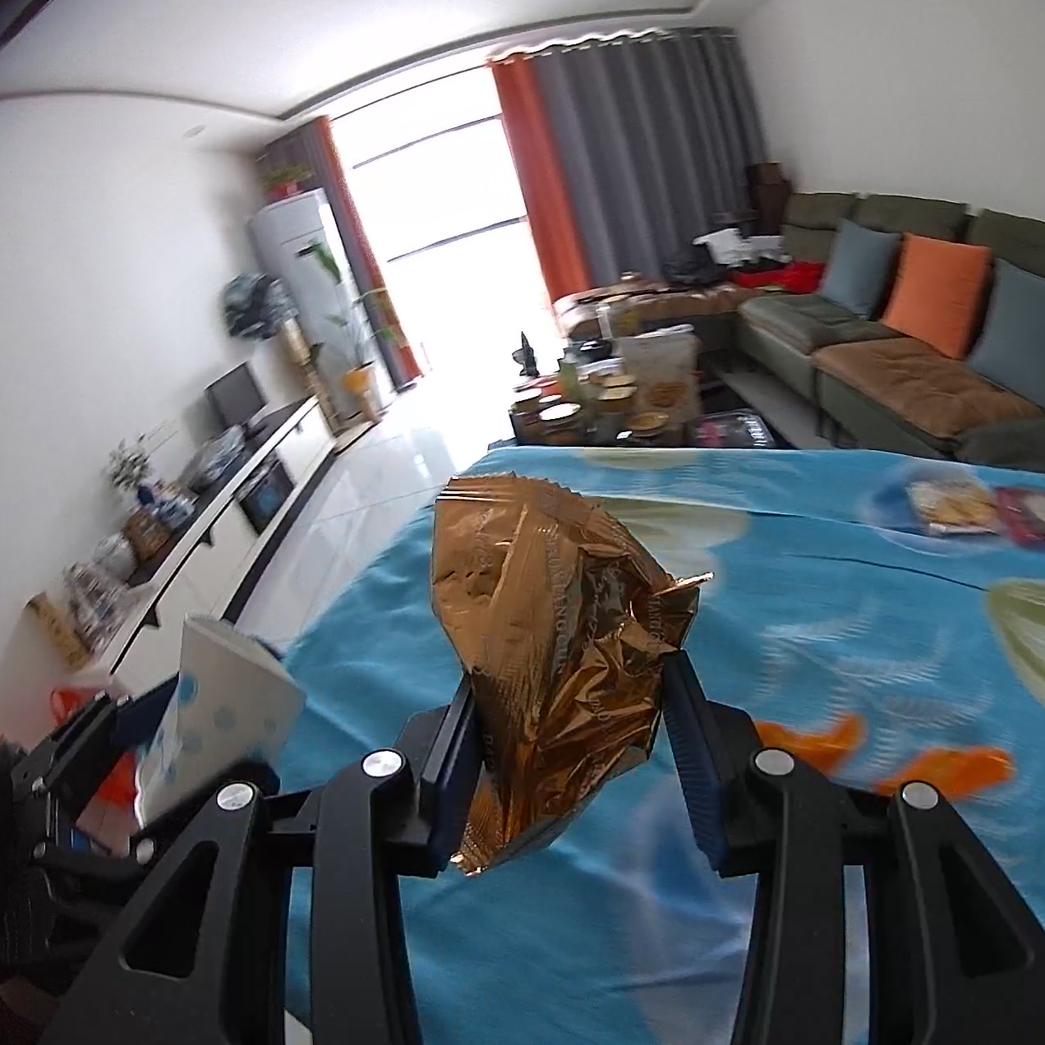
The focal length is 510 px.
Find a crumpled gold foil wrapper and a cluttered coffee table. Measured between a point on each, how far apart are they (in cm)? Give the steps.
Crumpled gold foil wrapper: pixel (563, 635), depth ≈ 9.6 cm
Cluttered coffee table: pixel (621, 405), depth ≈ 103.1 cm
Gap across the image ≈ 33.0 cm
Depth gap = 103.1 - 9.6 = 93.5 cm
Distance = √(gap across the image² + depth gap²) = √(33.0² + 93.5²) = 99.2 cm
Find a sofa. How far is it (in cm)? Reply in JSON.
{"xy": [941, 364], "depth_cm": 120.6}
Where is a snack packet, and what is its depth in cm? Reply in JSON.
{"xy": [950, 508], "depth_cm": 27.2}
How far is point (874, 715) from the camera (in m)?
0.20
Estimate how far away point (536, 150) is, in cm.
278.5
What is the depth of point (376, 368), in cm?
338.3
